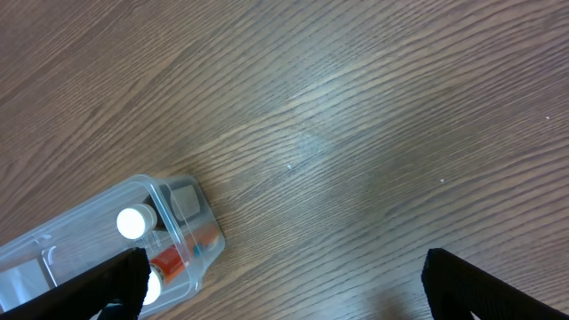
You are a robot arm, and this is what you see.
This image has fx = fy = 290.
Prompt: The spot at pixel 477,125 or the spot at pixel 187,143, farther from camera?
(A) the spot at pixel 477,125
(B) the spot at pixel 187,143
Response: (B) the spot at pixel 187,143

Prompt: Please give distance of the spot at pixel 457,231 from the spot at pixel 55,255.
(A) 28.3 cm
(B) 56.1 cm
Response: (B) 56.1 cm

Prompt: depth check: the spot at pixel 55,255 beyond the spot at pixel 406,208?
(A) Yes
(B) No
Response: (A) Yes

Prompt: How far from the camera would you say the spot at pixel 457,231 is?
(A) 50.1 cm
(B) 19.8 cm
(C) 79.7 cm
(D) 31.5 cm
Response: (D) 31.5 cm

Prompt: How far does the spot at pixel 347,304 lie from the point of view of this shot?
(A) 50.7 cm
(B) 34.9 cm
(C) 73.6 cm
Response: (B) 34.9 cm

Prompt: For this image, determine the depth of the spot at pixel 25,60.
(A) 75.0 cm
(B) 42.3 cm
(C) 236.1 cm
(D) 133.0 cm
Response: (B) 42.3 cm

